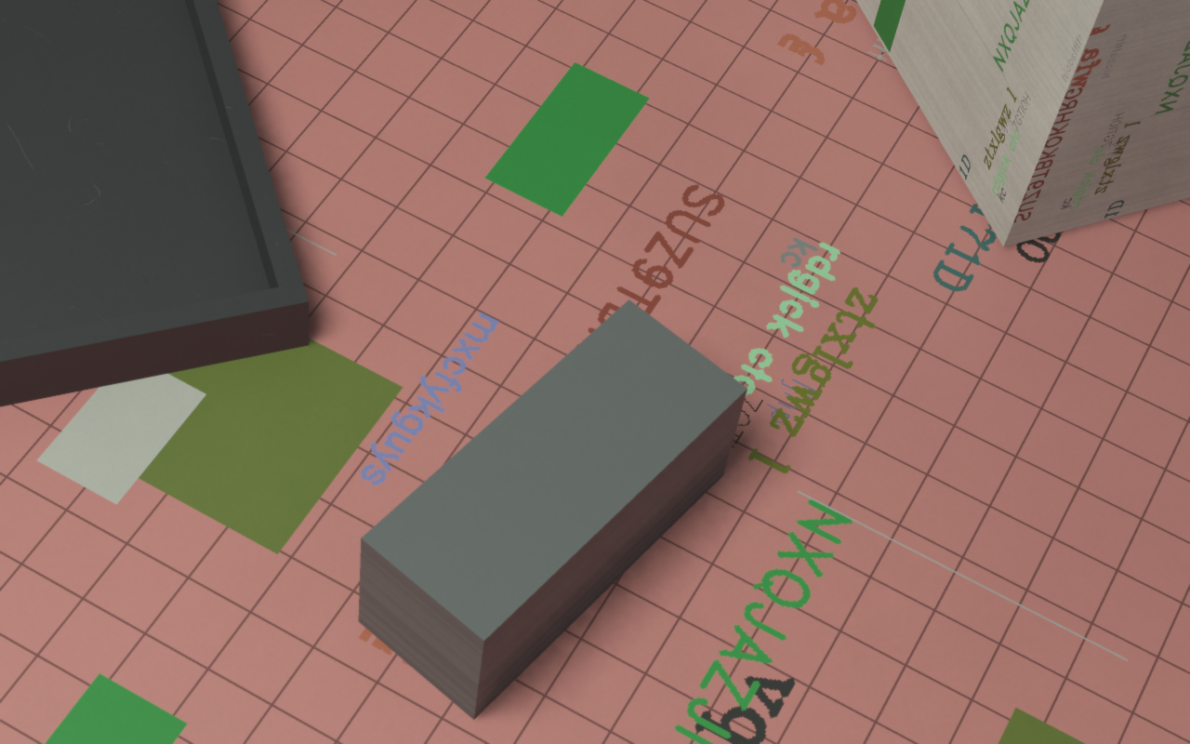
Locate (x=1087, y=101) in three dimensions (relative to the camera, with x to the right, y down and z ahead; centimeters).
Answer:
(8.4, -4.6, 38.5)

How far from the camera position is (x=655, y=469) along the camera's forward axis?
350mm

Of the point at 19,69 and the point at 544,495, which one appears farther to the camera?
the point at 19,69

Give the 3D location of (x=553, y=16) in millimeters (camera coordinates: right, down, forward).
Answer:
(-8, -69, 438)

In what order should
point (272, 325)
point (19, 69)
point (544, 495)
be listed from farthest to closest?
1. point (19, 69)
2. point (272, 325)
3. point (544, 495)

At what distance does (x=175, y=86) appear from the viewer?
41.4 centimetres

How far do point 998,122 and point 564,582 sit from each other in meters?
0.124

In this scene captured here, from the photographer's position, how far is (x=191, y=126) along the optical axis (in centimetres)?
40.9

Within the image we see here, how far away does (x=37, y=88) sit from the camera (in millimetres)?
410

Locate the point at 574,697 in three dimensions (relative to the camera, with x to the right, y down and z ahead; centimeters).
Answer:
(-0.3, 5.1, 35.5)

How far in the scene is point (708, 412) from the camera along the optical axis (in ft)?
1.170

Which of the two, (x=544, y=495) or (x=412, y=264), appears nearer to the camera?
(x=544, y=495)

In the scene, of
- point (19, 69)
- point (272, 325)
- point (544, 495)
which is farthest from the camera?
point (19, 69)

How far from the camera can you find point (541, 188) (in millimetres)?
413

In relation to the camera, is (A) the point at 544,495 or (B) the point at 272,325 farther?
(B) the point at 272,325

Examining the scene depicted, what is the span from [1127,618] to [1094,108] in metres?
0.087

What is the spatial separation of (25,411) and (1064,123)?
0.599ft

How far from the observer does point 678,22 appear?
0.440 m

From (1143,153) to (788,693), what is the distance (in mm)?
123

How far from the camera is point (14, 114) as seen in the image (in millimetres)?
407

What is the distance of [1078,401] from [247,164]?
152 millimetres

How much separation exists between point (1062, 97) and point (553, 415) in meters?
0.105

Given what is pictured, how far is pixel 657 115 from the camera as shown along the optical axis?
0.426m
